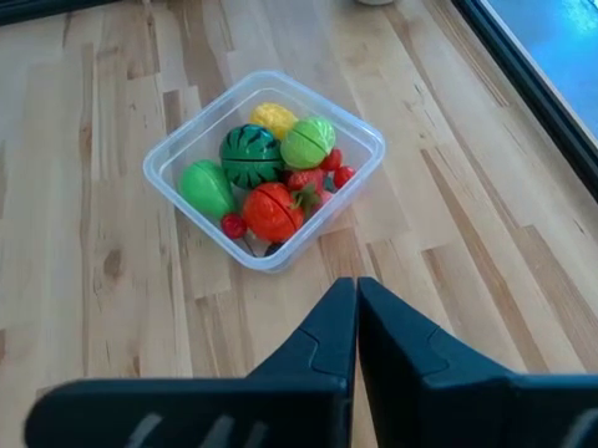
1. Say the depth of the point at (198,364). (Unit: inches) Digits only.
13.7
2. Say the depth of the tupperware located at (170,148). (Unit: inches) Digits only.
15.9
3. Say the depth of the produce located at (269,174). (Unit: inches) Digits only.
14.7
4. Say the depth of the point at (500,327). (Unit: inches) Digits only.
13.4
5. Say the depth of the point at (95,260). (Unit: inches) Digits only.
15.9
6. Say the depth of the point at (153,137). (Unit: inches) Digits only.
18.6
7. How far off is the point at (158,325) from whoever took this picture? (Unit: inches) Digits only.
14.5
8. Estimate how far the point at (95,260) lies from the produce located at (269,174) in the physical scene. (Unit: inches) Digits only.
7.5
